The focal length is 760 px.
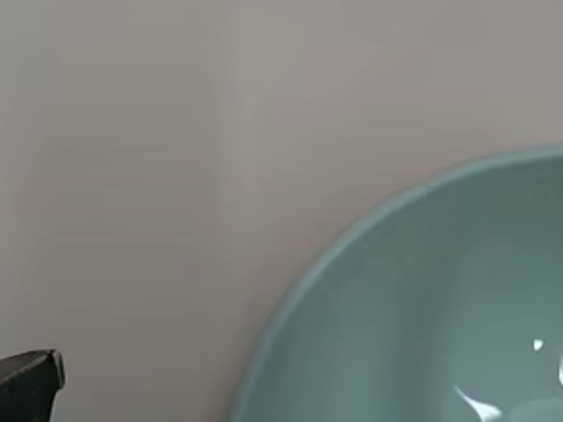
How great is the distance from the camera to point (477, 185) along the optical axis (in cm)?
13.8

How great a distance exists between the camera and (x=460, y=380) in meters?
0.150

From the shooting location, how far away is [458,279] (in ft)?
0.483

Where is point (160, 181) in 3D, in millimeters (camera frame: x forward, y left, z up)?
(202, 32, 7)

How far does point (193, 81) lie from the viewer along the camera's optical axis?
0.220 meters

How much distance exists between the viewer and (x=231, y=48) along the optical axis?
0.226 meters

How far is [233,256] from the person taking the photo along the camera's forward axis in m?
0.187

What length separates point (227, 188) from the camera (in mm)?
199

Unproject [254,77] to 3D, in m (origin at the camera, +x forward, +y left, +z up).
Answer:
(0.219, 0.007, 0.037)

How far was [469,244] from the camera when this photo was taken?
0.476 feet

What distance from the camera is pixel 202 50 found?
0.226 m
